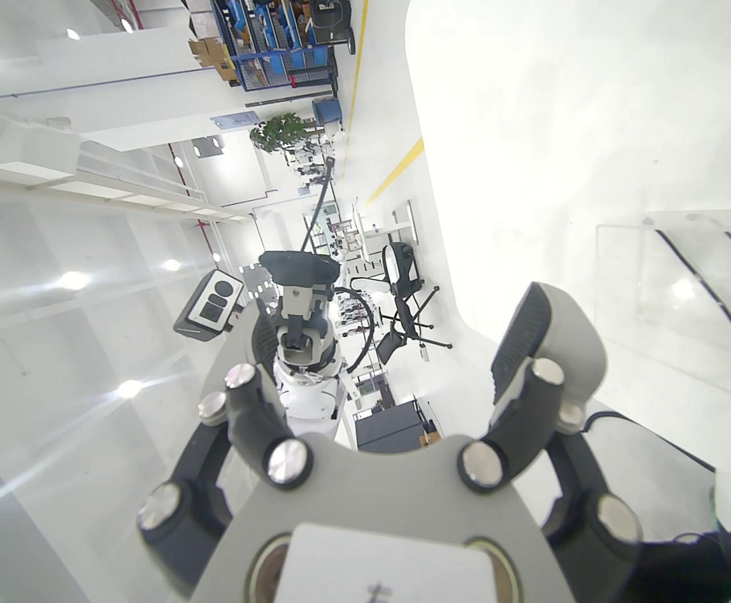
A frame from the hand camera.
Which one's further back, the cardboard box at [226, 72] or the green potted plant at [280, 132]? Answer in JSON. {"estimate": "green potted plant"}
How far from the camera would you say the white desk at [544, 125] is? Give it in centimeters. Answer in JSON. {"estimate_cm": 24}
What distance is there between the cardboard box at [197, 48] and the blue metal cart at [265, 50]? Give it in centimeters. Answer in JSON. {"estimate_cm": 94}
